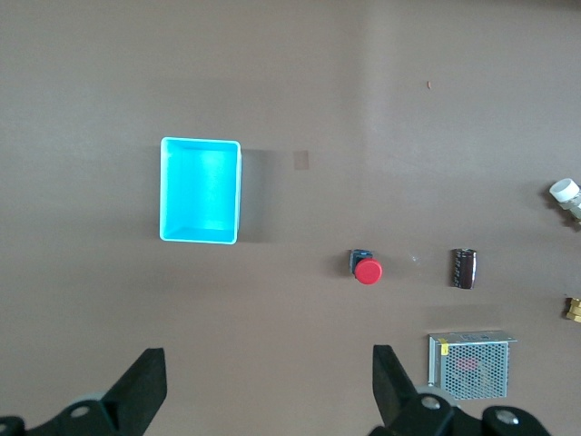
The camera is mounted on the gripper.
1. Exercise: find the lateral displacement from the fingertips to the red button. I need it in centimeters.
right: 11.6
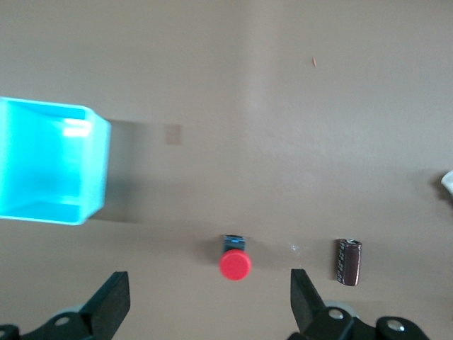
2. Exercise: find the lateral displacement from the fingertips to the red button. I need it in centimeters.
right: 1.8
